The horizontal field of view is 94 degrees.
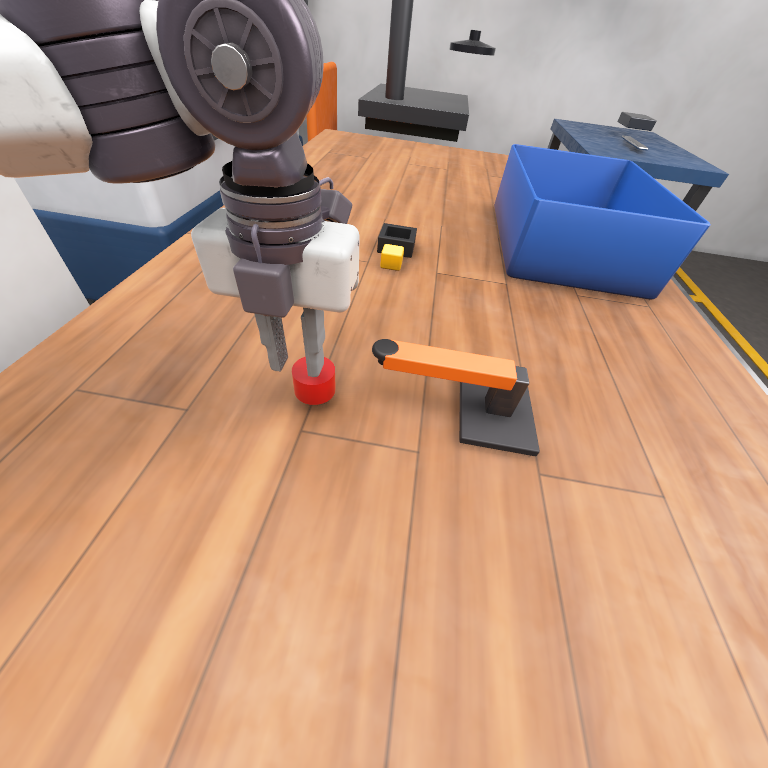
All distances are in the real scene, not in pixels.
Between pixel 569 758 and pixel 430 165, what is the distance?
1227 millimetres

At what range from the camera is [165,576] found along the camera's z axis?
0.850 feet

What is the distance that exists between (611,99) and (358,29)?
70.31 inches

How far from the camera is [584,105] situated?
8.125 feet

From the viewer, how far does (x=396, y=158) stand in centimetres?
108.5

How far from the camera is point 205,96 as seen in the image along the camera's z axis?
0.17m

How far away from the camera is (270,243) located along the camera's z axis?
228 millimetres

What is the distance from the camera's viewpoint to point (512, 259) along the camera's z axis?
60.0cm

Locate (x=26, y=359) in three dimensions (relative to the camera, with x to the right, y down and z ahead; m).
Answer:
(-0.395, -0.027, 0.392)

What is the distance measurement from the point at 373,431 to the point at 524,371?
164 mm

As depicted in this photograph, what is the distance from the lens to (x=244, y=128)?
0.18 meters

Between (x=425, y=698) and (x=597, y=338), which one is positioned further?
(x=597, y=338)

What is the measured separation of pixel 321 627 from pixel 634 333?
0.57 metres

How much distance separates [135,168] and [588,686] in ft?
1.38

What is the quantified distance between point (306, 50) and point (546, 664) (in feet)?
1.26

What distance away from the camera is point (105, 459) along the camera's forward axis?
1.044 ft

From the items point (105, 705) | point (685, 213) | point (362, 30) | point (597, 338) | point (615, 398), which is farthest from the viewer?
point (362, 30)

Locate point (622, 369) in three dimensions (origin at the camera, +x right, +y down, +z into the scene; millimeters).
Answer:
(318, -19, 473)

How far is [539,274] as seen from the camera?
23.82 inches

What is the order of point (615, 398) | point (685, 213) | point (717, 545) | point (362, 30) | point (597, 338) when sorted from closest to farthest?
point (717, 545) < point (615, 398) < point (597, 338) < point (685, 213) < point (362, 30)

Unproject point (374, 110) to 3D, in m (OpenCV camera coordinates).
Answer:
(-0.048, -1.391, 1.803)

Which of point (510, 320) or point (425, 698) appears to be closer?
point (425, 698)

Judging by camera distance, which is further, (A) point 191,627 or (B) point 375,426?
(B) point 375,426
